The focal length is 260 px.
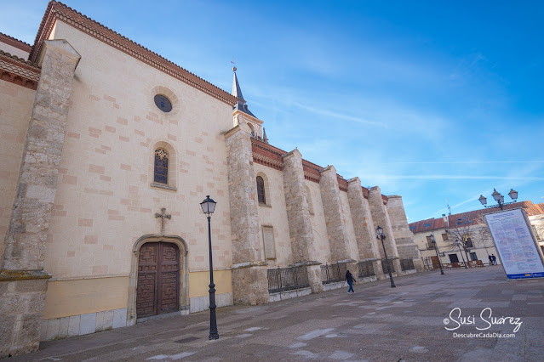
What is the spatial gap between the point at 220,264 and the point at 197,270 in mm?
1403

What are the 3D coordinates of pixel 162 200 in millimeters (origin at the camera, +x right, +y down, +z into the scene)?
(-4742, 864, 11273)

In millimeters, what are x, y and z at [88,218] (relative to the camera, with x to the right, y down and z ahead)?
(-6372, 1313, 9047)

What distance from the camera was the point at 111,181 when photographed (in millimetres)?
9977

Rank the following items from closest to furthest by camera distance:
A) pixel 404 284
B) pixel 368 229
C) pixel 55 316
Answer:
pixel 55 316 < pixel 404 284 < pixel 368 229

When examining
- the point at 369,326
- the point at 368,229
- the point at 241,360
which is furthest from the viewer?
the point at 368,229

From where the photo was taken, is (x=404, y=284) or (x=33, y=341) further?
(x=404, y=284)

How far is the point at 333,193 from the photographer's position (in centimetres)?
2136

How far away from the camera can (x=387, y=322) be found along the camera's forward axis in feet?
20.3

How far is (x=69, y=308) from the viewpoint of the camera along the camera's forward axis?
8.06 m

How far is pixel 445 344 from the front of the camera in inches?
167

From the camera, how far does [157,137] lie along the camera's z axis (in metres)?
12.1

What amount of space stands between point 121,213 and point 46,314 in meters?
3.62

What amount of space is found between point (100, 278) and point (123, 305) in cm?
129

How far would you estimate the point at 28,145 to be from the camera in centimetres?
767

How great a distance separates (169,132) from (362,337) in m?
11.4

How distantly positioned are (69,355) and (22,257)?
9.69ft

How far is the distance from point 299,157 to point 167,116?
30.8 ft

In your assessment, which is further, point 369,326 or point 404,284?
point 404,284

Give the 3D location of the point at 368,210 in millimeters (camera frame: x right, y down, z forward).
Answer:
(10128, 3092, 27484)

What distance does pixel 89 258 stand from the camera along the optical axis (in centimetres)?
880

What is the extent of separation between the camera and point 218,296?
12.1m
